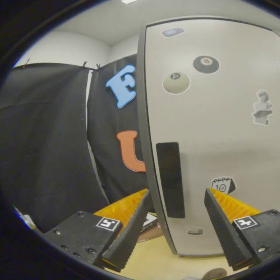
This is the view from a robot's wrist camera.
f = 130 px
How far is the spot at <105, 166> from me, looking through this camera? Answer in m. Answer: 1.153 metres
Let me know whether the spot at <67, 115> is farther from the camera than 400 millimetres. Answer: yep
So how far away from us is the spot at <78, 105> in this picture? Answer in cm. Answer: 111.5 centimetres
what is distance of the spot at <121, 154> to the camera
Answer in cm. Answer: 105.5 centimetres
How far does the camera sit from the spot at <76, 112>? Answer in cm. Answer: 109.6 centimetres
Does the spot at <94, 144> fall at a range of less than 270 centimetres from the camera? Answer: yep
